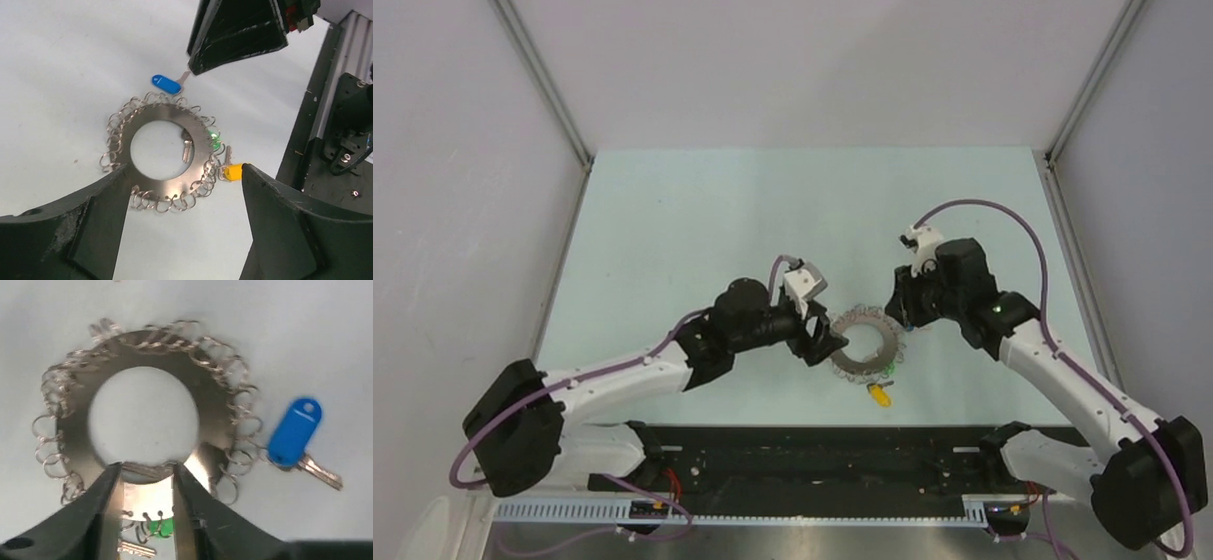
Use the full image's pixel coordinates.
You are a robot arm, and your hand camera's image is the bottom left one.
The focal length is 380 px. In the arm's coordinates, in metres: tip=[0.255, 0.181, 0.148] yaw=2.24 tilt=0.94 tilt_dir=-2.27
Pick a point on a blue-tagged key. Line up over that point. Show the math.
Blue-tagged key: pixel (294, 431)
Where the gripper would land: (199, 456)
Error right in the picture ≈ 0.064 m
Error up in the picture ≈ 0.017 m
Picture right, in the arm's axes = (cos(yaw), sin(yaw)) = (cos(2.24), sin(2.24)) = (-0.620, 0.784)
Picture up, in the arm's axes = (-sin(yaw), cos(yaw)) = (-0.784, -0.620)
Move = error right · picture right + error up · picture up = 0.064 · (-0.620, 0.784) + 0.017 · (-0.784, -0.620) = (-0.053, 0.040) m
New position = tip + move = (0.255, 0.181) + (-0.053, 0.040) = (0.202, 0.221) m
Length of the move = √((-0.053)² + 0.040²) = 0.066 m
Lined up to begin with (within 0.02 m)? 0.066 ≥ 0.02, so no
